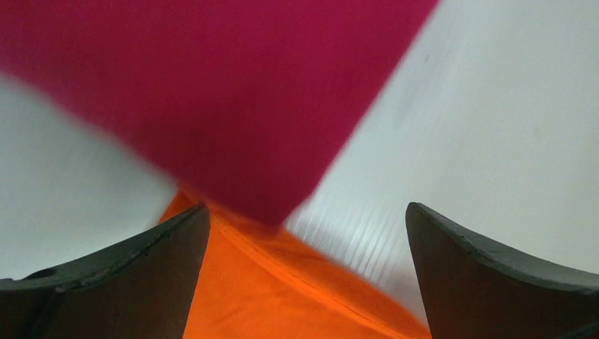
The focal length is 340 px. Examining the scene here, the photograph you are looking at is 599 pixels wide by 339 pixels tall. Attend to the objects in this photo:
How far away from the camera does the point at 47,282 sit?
0.065 meters

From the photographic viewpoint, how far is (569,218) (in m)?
0.255

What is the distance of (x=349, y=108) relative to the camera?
17.3 cm

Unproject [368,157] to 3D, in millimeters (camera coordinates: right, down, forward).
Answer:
(38, -7, 182)

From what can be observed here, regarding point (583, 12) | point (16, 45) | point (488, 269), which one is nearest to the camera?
point (488, 269)

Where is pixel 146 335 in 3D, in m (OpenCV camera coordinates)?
(-0.042, 0.046, 0.093)

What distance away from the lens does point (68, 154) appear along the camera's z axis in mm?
136

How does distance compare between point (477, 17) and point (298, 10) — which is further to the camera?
point (477, 17)

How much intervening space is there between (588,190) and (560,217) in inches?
1.38

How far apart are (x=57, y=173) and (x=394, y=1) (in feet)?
0.570

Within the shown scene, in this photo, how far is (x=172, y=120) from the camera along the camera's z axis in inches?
5.73

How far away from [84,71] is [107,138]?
0.088ft

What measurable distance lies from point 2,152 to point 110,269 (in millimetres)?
89

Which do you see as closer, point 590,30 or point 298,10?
point 298,10

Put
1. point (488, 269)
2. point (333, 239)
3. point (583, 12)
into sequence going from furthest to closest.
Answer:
1. point (583, 12)
2. point (333, 239)
3. point (488, 269)

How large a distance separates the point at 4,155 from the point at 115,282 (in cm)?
9.1

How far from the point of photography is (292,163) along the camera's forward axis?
0.551ft

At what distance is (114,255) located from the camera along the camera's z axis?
0.089 meters

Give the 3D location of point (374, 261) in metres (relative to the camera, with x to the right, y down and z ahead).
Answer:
(0.045, 0.055, 0.197)

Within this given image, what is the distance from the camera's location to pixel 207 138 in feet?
0.498

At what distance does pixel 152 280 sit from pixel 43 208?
0.244 ft

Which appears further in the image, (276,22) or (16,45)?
(276,22)

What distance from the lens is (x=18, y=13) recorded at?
0.398ft
